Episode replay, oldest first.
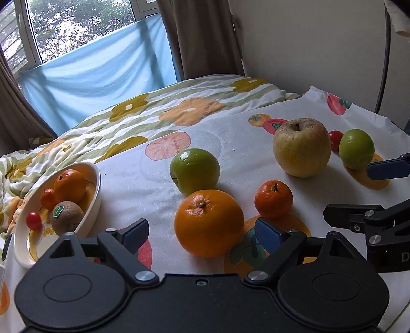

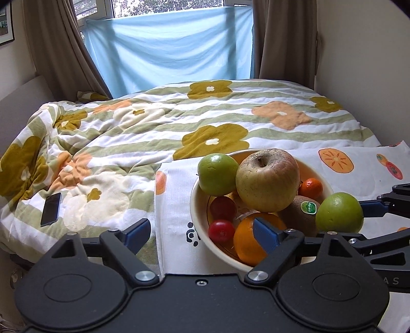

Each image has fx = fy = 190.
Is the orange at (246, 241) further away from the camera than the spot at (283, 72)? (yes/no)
no
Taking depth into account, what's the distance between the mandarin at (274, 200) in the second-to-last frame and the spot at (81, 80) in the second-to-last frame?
about 63.8 inches
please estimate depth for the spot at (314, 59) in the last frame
about 42.3 inches
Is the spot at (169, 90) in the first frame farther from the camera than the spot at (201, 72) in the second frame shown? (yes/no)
no
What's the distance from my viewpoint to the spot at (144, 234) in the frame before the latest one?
about 5.2 inches
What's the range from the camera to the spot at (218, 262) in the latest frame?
about 8.0 inches
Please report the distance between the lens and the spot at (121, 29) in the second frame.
about 39.4 inches
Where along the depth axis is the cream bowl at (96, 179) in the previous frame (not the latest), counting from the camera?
about 9.4 inches
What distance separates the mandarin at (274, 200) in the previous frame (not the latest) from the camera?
about 6.5 inches
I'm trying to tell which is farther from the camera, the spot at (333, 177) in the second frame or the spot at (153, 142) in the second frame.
the spot at (153, 142) in the second frame
